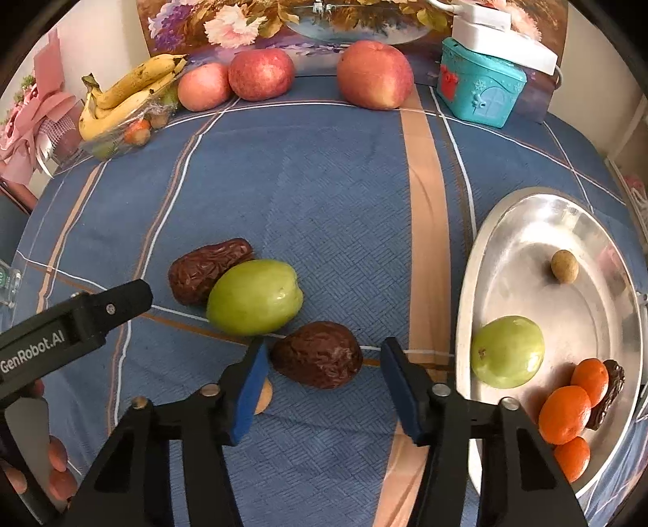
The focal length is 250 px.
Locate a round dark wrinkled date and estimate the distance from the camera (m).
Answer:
(318, 355), 0.101 m

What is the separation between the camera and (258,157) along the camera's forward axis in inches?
6.89

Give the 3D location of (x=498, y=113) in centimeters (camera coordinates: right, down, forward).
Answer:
(18.2, -17.1, 16.5)

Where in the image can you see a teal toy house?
(480, 87)

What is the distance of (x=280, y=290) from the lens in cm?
11.0

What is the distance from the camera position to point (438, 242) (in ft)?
0.45

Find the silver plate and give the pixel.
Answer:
[523,227]

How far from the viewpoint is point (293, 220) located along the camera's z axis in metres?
0.15

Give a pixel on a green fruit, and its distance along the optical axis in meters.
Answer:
(255,297), 0.108 meters

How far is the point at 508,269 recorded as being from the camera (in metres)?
0.13

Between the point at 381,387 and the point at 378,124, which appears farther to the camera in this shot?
the point at 378,124

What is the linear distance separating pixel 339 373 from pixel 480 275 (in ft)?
0.28

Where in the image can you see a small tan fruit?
[264, 399]

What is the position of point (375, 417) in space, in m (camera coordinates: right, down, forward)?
(0.027, 0.071, 0.111)

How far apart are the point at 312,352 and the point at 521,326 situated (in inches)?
3.90

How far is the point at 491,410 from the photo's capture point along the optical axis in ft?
0.21

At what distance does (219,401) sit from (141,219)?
0.19 meters

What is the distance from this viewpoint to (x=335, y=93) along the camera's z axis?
209 mm

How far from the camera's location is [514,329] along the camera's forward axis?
0.09m

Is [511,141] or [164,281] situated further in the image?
[511,141]

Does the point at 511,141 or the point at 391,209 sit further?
the point at 511,141

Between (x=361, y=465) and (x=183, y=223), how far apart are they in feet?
0.65

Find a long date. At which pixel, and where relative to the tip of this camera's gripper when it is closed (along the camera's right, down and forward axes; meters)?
(209, 270), offset (-0.062, -0.041, -0.006)
